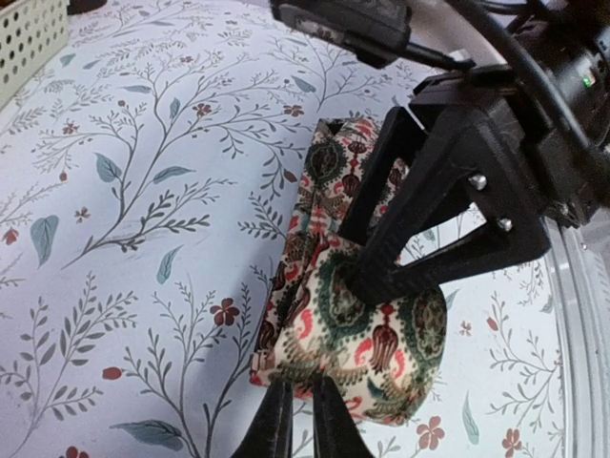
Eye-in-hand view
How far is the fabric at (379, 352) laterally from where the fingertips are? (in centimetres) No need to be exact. 3 cm right
